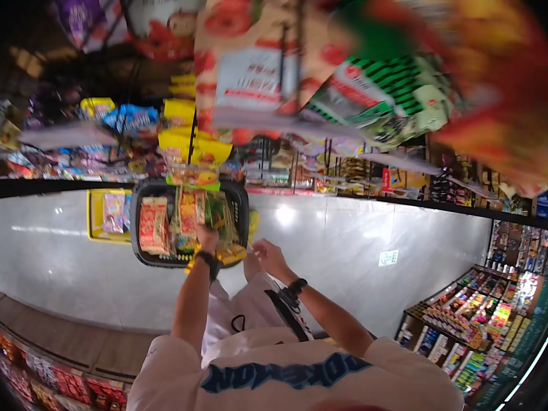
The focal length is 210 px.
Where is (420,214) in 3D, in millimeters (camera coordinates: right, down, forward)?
(1566, 77, 1858)

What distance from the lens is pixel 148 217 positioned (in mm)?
799

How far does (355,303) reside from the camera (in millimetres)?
1822

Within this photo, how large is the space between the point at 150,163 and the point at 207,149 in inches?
19.37

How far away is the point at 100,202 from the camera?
946 millimetres

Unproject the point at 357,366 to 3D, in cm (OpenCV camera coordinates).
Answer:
(12.7, 24.6, 23.4)

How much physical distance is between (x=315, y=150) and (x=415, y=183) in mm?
435

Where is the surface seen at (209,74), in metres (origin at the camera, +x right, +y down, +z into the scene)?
(-0.083, -0.167, 0.223)

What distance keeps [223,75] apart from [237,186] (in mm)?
715

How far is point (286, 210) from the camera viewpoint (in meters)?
1.45

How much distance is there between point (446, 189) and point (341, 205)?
997 mm

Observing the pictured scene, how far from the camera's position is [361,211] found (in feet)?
5.49

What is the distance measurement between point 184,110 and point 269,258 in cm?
44.4

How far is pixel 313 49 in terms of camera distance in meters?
0.19

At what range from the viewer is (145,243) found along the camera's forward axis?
78.1 cm

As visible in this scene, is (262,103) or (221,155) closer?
(262,103)

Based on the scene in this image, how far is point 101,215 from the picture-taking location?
966 mm

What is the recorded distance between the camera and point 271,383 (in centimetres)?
21.6

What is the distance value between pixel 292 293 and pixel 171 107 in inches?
21.12
